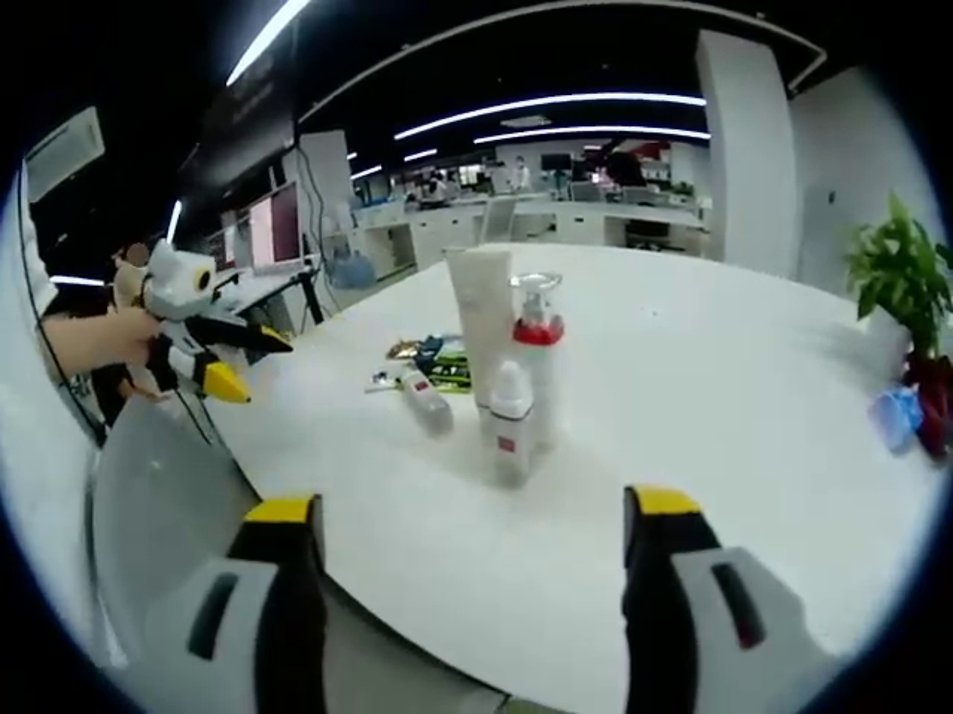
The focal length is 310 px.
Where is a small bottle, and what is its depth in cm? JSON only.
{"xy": [511, 397], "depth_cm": 22.1}
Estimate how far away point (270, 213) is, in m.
0.695
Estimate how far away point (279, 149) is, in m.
0.464
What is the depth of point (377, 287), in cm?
352.8
